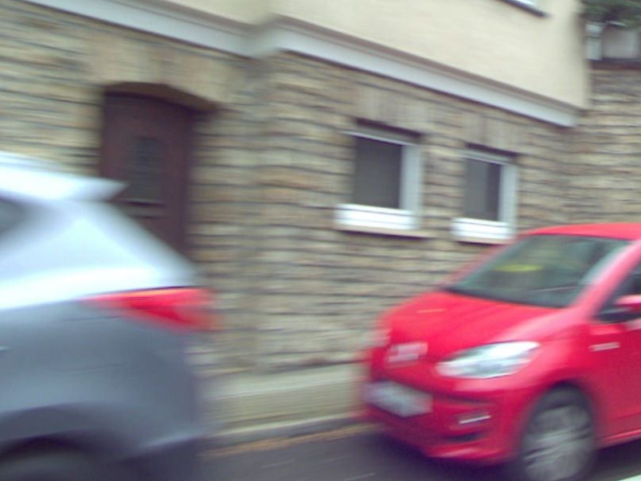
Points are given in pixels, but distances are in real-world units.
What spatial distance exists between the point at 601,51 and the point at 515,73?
1.75 m

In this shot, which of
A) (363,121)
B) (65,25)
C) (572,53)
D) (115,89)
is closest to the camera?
(65,25)

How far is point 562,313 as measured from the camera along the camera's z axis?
436cm

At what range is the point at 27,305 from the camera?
2696mm

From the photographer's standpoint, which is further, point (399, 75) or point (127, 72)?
point (399, 75)

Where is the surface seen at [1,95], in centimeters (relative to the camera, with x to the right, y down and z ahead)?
(-228, -102, 611)

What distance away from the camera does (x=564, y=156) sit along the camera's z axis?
942 centimetres

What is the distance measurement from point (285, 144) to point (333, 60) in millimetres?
927

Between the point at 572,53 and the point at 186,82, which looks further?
the point at 572,53

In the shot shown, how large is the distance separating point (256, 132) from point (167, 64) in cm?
95

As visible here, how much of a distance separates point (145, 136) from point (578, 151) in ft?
17.0

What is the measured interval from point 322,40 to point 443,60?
4.56ft

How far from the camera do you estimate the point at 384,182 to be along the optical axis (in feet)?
26.5

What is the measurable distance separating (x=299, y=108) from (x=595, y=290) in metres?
3.43

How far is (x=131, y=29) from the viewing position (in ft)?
22.1

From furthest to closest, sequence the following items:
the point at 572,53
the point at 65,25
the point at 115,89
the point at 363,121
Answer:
the point at 572,53, the point at 363,121, the point at 115,89, the point at 65,25

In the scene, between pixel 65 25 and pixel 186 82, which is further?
pixel 186 82

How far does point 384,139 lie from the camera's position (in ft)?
26.6

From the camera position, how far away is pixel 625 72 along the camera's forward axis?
363 inches

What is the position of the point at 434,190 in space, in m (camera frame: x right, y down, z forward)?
(1.18, -0.49, 8.04)

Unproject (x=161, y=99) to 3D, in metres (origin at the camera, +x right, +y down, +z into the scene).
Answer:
(-1.36, -1.19, 7.15)

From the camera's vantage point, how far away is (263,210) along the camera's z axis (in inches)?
279

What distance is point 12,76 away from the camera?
616cm
